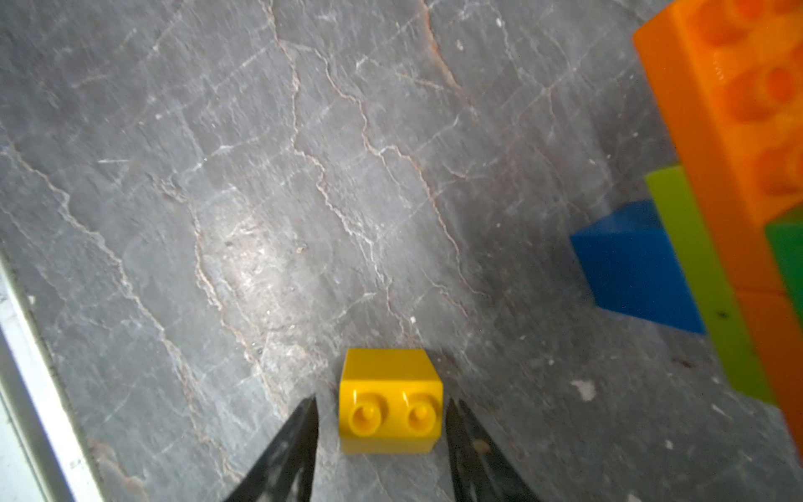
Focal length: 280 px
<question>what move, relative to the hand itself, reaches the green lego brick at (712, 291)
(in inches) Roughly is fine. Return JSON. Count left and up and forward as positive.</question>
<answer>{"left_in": -3, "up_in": 2, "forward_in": 0}</answer>
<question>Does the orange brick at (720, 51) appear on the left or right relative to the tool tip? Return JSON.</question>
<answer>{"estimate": "right"}</answer>
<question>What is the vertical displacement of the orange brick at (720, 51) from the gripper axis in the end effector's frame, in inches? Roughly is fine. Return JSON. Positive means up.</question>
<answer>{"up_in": 4}</answer>
